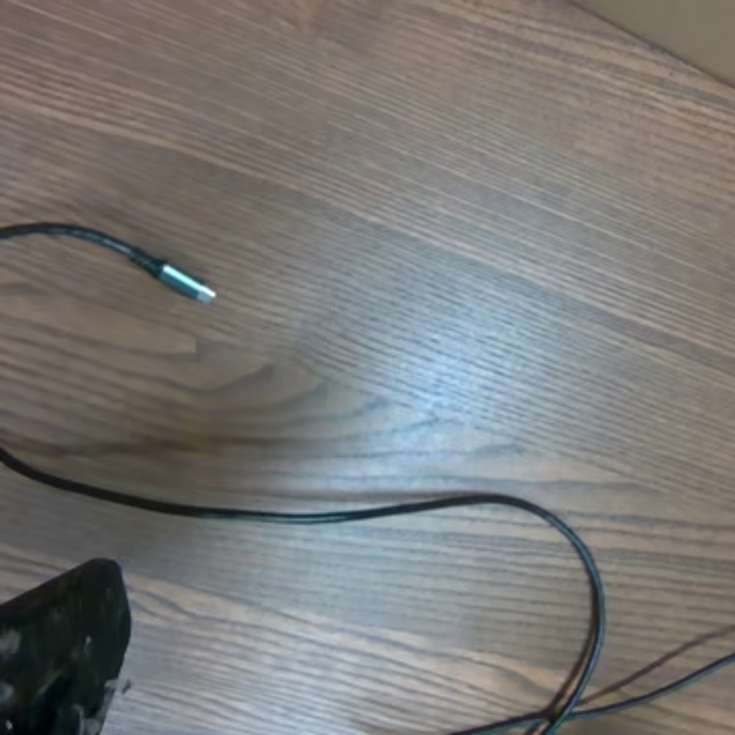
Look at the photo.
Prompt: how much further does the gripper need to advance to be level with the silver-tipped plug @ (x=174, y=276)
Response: 24.8 centimeters

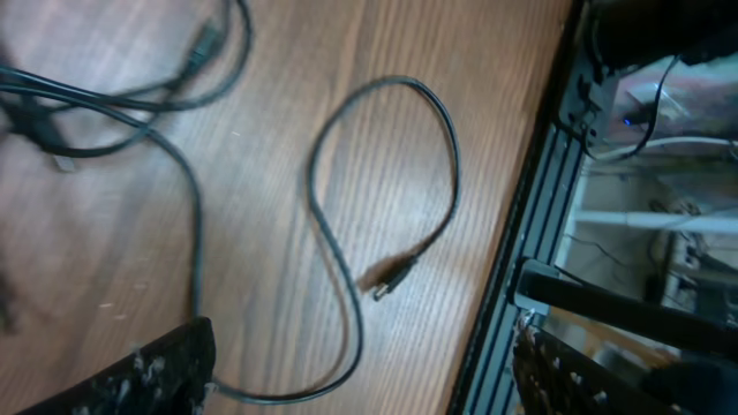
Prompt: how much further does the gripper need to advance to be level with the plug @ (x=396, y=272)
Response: 17.5 centimeters

